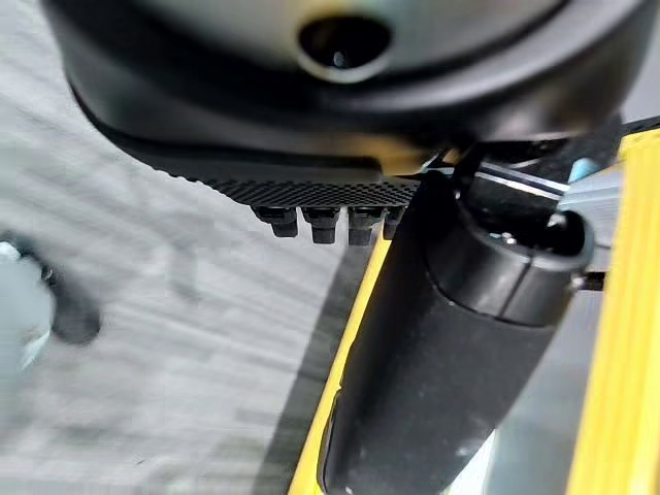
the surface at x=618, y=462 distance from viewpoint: 0.283 meters
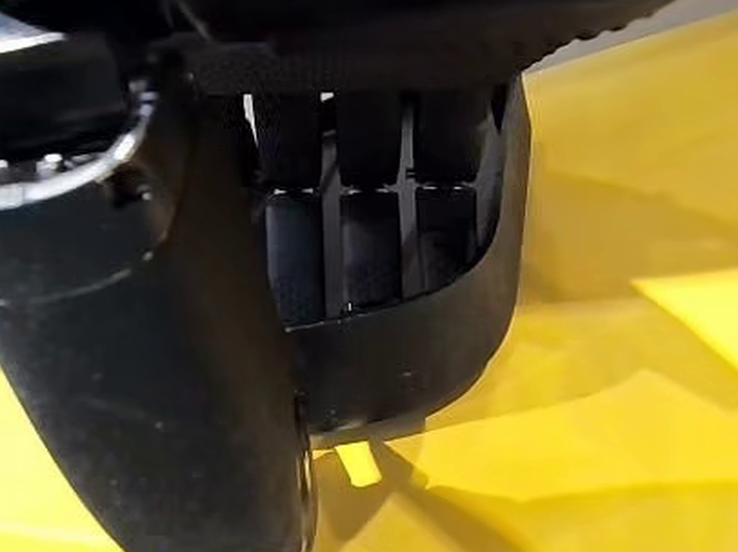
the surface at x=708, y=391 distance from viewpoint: 0.136 meters
